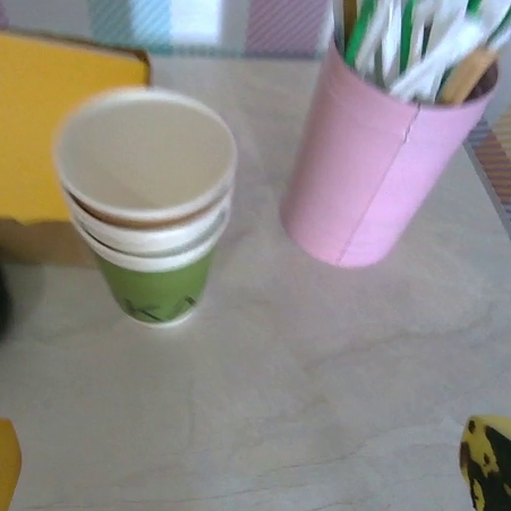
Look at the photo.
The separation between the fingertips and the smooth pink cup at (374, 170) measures 9 inches.
